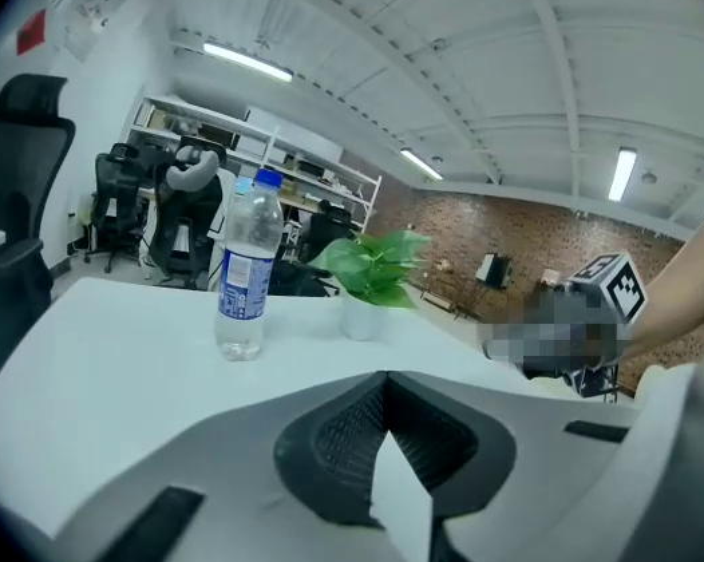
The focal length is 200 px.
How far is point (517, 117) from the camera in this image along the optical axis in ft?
4.909

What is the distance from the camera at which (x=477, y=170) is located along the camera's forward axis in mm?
3282

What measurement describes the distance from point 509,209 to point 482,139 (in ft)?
5.436

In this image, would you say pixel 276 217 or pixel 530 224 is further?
pixel 530 224

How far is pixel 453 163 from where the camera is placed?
3433 mm

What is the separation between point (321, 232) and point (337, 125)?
2.673 meters

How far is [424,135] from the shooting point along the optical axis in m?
2.886

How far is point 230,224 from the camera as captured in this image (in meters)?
0.206

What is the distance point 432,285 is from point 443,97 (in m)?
3.516

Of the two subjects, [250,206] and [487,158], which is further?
[487,158]

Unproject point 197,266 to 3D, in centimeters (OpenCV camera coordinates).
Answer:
(-101.7, -7.6, 118.6)

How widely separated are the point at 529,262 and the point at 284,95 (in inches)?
210.04

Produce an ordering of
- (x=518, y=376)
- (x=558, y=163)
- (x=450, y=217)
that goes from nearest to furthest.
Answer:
(x=518, y=376) → (x=558, y=163) → (x=450, y=217)

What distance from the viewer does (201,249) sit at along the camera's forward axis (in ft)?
3.857

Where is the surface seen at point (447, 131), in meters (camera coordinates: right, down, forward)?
(1.477, -2.404, 2.506)

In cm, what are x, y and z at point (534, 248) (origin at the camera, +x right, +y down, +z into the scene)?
(339.1, -56.9, 283.6)

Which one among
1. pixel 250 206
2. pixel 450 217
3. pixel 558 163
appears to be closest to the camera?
pixel 250 206

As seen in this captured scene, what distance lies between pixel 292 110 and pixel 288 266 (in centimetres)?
322.6

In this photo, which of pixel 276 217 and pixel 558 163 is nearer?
pixel 276 217

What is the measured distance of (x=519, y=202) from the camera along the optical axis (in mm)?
3016

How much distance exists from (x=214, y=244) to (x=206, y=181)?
393 mm

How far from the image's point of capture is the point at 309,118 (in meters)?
2.976

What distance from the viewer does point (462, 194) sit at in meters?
3.896
